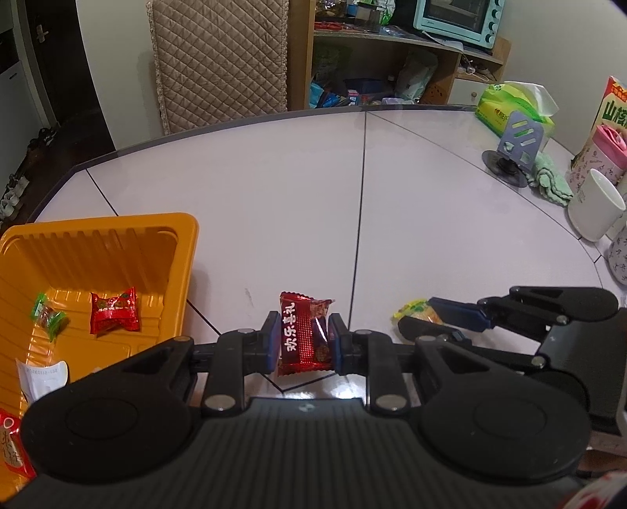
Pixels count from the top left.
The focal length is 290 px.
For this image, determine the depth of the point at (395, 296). Around 9.1 inches
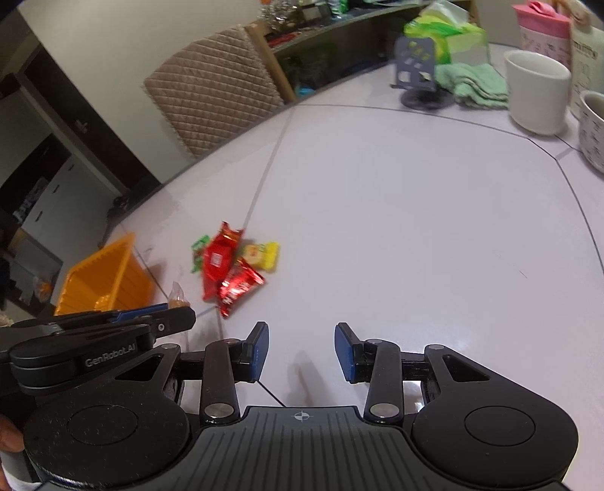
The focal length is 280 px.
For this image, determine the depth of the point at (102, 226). Around 88.7 inches
